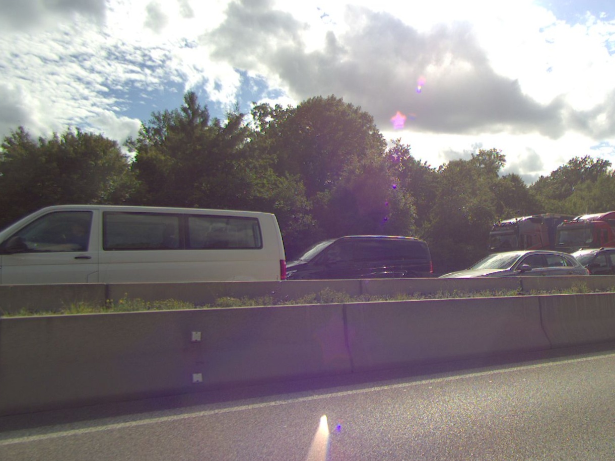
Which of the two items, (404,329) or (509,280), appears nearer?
(404,329)

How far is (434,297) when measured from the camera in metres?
6.77

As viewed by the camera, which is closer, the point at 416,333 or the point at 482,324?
the point at 416,333

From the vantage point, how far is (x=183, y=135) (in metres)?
48.2

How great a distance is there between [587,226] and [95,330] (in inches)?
1027

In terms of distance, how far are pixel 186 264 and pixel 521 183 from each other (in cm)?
6277

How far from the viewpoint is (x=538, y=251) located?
86.4 ft

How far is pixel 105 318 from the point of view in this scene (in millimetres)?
5183

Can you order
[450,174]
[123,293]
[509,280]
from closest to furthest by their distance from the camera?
[123,293], [509,280], [450,174]

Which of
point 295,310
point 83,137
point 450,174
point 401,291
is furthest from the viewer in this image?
point 450,174

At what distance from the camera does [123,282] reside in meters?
6.45

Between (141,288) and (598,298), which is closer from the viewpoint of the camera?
(141,288)

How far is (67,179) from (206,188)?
11.8 meters

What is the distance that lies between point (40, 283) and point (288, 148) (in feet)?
172

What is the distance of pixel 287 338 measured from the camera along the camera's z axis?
19.3 feet

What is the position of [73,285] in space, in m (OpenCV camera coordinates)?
(-2.72, 0.63, 6.25)

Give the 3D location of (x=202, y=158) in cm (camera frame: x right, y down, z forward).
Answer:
(-755, -509, 3821)

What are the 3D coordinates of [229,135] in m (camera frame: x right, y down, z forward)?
(-5.51, -6.64, 37.56)

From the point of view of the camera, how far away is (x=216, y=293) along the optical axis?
6.86 metres

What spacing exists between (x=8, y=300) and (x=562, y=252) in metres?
24.3

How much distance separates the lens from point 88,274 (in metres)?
7.50

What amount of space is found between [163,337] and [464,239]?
4388 cm

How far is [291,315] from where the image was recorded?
5.93m
